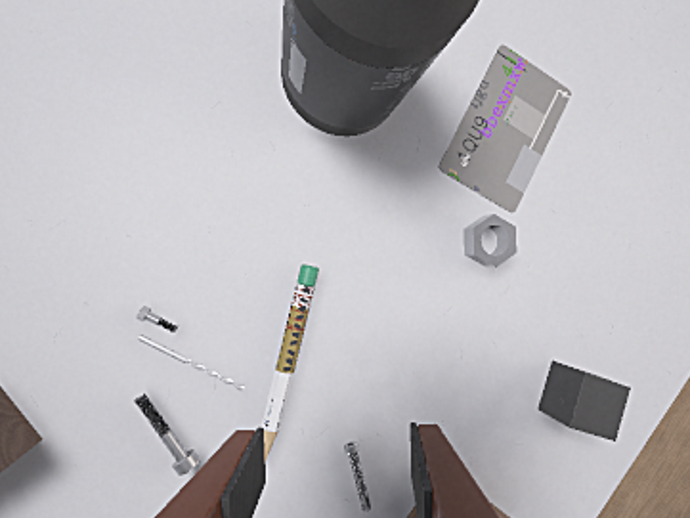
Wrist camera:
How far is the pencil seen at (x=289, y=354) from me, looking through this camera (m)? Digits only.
0.232
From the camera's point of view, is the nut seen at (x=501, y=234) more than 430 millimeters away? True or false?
false
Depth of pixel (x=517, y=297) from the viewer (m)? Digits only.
0.260
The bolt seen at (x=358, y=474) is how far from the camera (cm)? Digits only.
24.0
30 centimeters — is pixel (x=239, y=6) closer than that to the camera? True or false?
true
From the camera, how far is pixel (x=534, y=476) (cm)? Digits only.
26.2
